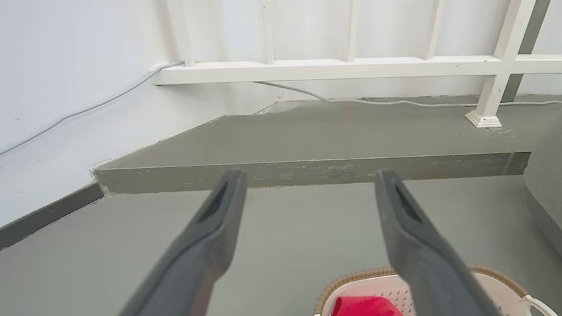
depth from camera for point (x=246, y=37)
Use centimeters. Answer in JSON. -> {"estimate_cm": 89}
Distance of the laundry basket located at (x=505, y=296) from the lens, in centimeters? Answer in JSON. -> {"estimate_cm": 42}
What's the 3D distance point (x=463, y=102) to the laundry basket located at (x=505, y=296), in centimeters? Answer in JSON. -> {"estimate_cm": 71}
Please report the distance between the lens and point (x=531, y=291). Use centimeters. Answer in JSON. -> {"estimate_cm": 54}
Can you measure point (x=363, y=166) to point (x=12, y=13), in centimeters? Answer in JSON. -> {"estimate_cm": 75}
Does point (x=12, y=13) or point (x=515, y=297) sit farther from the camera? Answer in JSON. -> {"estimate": "point (x=12, y=13)"}
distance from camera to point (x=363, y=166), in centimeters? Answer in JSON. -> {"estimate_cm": 78}
